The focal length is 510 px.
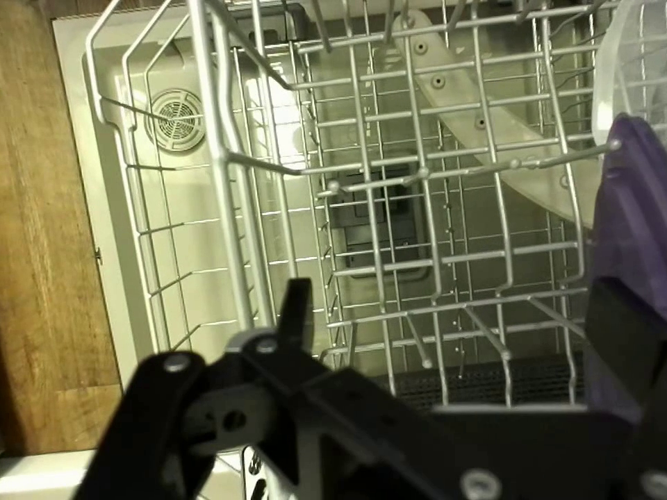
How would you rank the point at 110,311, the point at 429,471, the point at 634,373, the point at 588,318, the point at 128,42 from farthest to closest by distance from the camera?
the point at 110,311 > the point at 128,42 > the point at 588,318 > the point at 634,373 > the point at 429,471

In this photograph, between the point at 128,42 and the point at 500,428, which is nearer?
the point at 500,428

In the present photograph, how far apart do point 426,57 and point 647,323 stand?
523mm

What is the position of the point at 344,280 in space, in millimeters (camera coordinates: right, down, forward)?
(15, 41, 686)

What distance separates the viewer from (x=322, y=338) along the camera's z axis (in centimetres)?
69.7

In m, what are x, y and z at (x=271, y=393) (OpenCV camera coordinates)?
(-0.013, 0.030, 0.108)

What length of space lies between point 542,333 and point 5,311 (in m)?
0.871

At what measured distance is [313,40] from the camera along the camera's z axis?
2.047ft

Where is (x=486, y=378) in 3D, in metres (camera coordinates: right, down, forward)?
(0.177, 0.148, 0.580)

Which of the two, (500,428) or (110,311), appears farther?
(110,311)

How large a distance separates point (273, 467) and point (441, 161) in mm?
587

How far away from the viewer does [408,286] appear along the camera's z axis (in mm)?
682

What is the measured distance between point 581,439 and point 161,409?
2.96 inches

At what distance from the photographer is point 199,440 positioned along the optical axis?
11.2 cm

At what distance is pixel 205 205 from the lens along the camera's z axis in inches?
26.86

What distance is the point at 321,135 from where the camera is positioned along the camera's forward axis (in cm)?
66.2

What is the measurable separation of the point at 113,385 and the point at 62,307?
0.161 meters

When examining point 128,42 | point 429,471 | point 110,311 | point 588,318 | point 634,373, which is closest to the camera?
point 429,471

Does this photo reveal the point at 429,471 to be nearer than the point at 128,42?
Yes

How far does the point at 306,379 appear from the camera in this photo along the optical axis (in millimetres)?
100

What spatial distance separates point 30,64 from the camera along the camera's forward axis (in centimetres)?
84.9

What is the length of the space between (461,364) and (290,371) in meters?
0.589

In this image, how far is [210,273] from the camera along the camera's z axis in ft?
2.267
